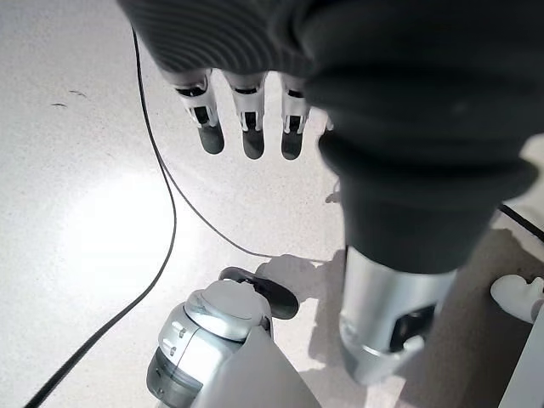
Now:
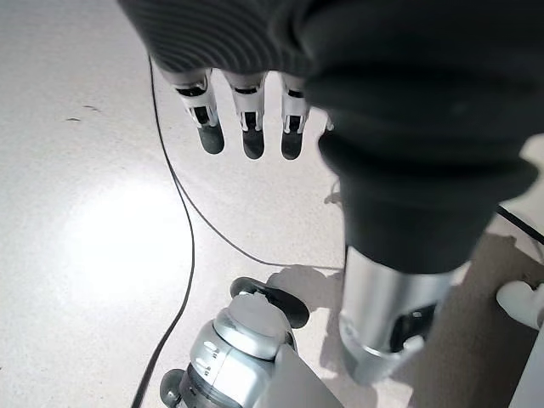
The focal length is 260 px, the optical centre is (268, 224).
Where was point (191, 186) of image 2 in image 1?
[179, 173]
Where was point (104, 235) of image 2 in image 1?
[89, 222]
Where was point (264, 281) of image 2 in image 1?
[253, 271]
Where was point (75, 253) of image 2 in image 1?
[59, 241]
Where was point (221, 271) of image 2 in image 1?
[209, 261]
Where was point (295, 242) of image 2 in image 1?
[285, 232]
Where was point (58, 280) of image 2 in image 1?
[42, 267]
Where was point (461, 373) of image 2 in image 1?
[452, 367]
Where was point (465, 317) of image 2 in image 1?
[458, 310]
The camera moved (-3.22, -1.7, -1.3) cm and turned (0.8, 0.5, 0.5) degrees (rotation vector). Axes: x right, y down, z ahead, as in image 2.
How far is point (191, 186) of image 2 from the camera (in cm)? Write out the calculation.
Match in image 1: (179, 173)
Lens distortion: small
With the camera's turn undone = (179, 173) rotated by (-0.8, -0.5, -0.5) degrees = (176, 177)
Shift in x = 176 - 191 = -15 px
Pixels from centre = 176 - 268 = -92 px
Depth = (focal length * move right - pixels from centre * move ahead) / shift = (260 * (-3.22) - (-92) * (-1.3)) / (-15) = (-837.2 - 119.6) / (-15) = -956.8 / (-15) = 63.8 cm
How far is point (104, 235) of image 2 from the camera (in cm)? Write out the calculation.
Match in image 1: (89, 222)
Lens distortion: small
With the camera's turn undone = (89, 222) rotated by (-0.8, -0.5, -0.5) degrees = (86, 227)
Shift in x = 86 - 104 = -18 px
Pixels from centre = 86 - 268 = -182 px
Depth = (focal length * move right - pixels from centre * move ahead) / shift = (260 * (-3.22) - (-182) * (-1.3)) / (-18) = (-837.2 - 236.6) / (-18) = -1073.8 / (-18) = 59.7 cm
